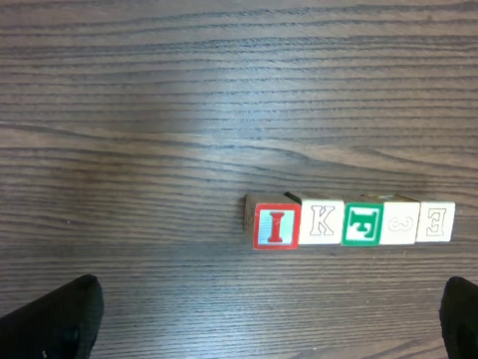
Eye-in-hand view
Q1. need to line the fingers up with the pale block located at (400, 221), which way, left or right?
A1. right

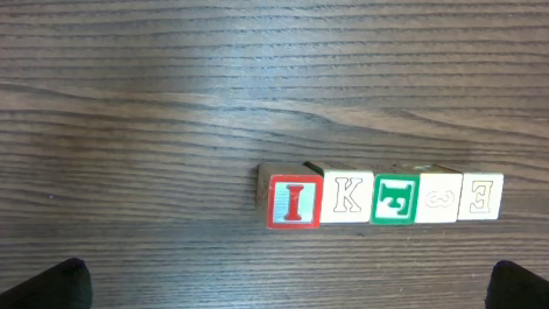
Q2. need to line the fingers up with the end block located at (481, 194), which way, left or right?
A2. right

